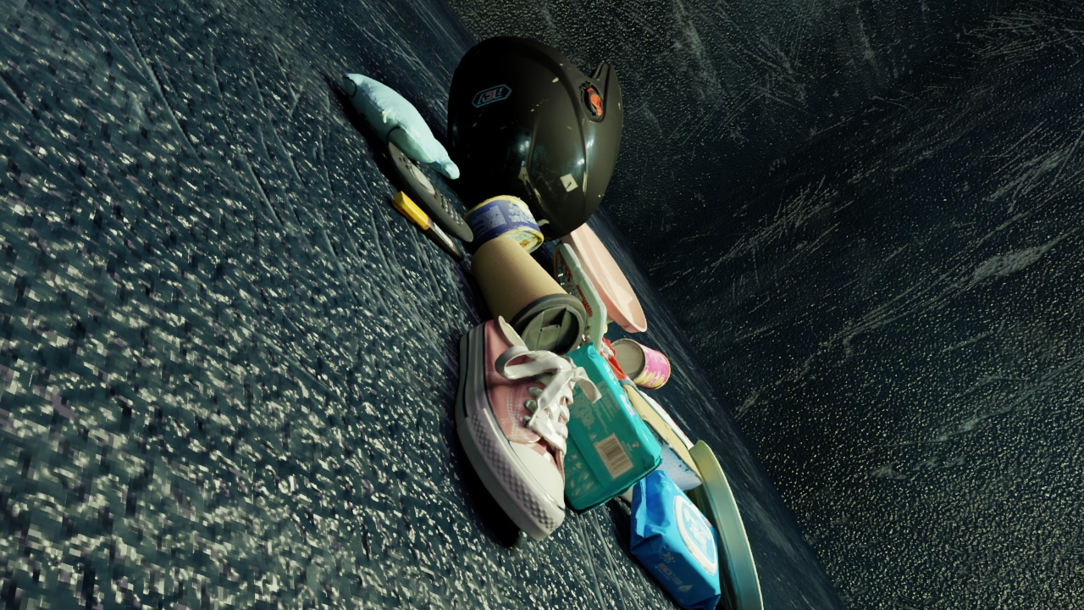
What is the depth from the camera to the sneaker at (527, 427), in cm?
60.8
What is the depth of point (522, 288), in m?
0.765
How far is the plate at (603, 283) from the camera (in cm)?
125.9
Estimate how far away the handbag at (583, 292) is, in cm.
134.4
